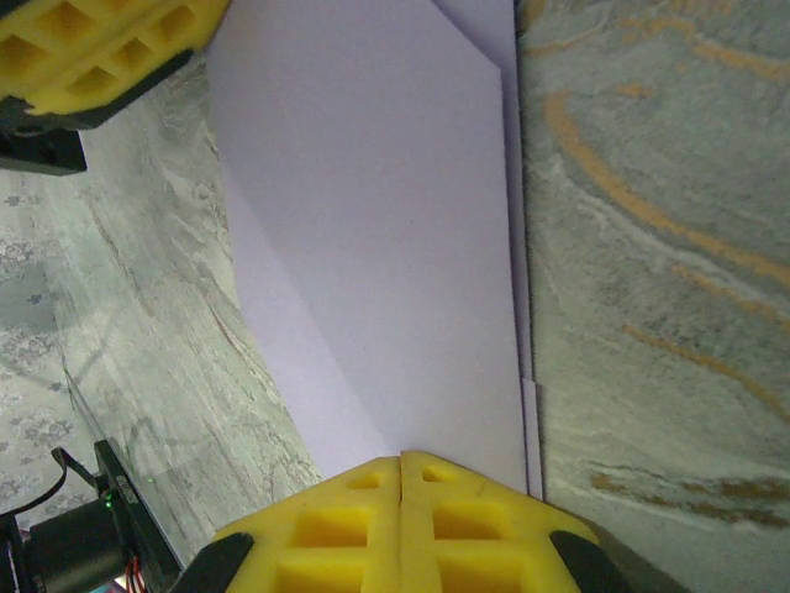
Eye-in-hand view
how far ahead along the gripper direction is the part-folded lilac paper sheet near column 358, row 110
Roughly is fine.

2 cm in the pointing direction.

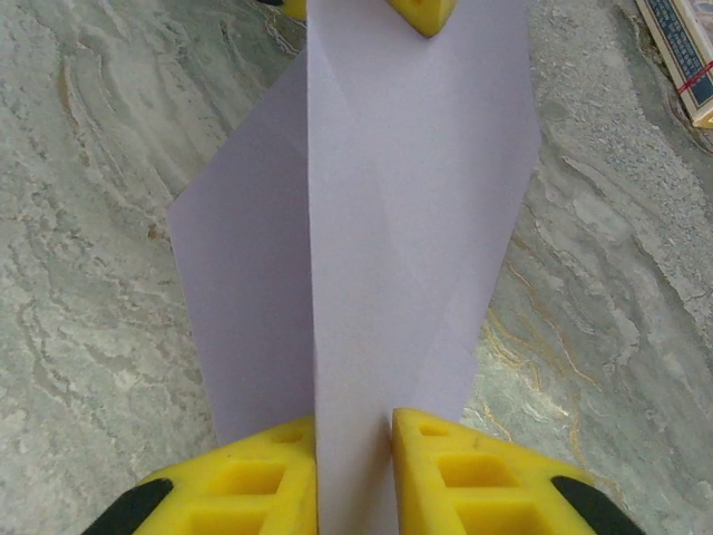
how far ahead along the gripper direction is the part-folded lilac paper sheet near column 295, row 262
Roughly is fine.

4 cm in the pointing direction.

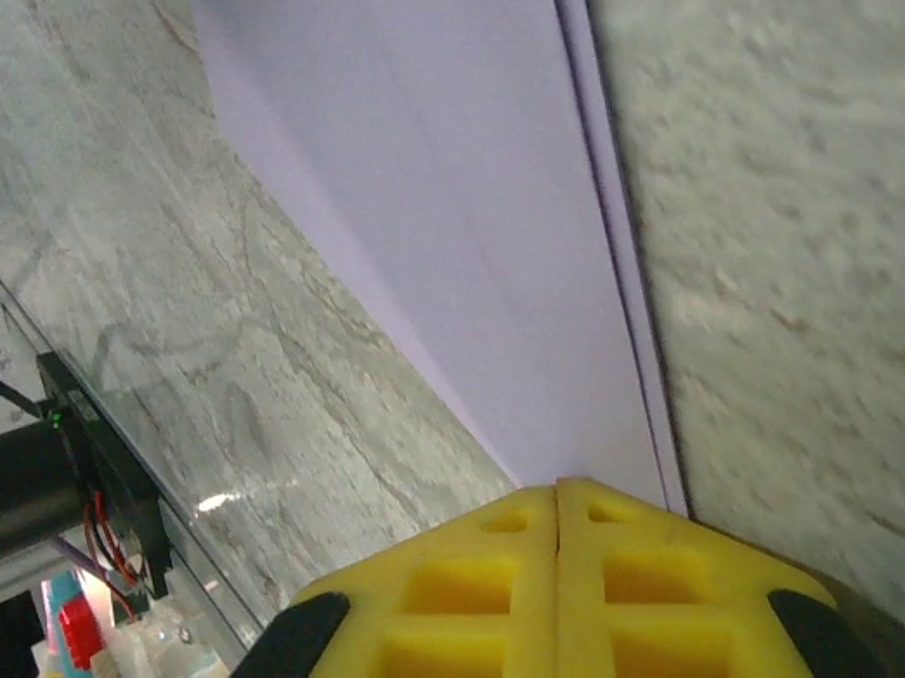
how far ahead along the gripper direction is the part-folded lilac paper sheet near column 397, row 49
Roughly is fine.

3 cm in the pointing direction.

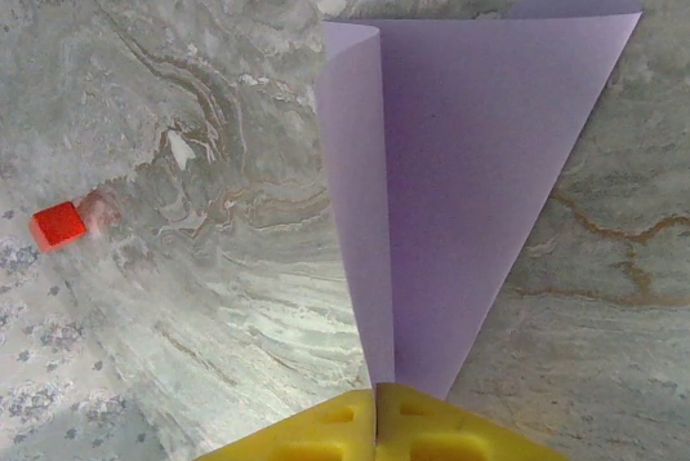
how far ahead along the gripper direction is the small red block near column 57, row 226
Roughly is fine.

30 cm in the pointing direction.

